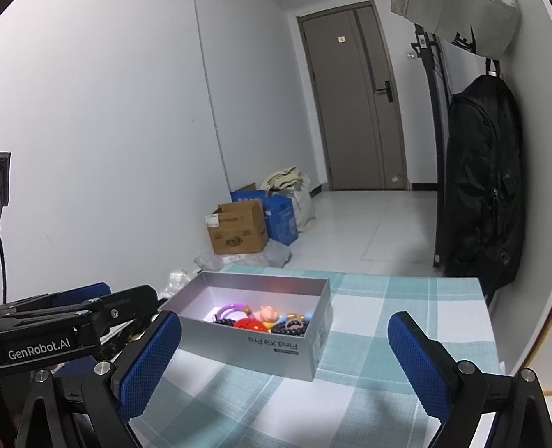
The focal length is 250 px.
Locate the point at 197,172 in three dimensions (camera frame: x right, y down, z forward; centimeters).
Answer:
(-40.7, -27.1, 126.2)

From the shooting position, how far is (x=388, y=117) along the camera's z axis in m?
2.075

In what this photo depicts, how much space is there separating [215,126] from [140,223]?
27.97 inches

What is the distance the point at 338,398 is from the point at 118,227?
3.321 feet

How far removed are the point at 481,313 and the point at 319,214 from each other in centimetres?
178.1

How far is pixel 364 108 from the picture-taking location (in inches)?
85.23

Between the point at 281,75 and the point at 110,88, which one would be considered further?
the point at 281,75

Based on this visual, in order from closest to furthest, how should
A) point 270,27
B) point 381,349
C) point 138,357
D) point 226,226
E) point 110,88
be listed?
point 138,357
point 381,349
point 110,88
point 226,226
point 270,27

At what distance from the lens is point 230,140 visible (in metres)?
1.469

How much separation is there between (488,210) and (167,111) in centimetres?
127.1

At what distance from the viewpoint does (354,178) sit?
248.7cm

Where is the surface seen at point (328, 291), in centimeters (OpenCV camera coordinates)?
(5.7, 7.3, 26.6)

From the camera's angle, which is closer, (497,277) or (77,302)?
(77,302)

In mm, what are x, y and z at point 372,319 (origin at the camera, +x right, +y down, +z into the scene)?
(115, 113, 272)

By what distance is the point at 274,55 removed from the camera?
6.131 feet

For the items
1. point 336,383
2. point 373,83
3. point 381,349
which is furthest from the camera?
point 373,83

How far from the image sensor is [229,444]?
149mm

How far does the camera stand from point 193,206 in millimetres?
1244

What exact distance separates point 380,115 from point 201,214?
1876 mm

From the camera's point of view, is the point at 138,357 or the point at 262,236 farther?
the point at 262,236

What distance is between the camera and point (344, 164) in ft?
8.174

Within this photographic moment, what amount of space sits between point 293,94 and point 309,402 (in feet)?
7.865

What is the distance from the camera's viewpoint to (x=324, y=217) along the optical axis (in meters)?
1.893
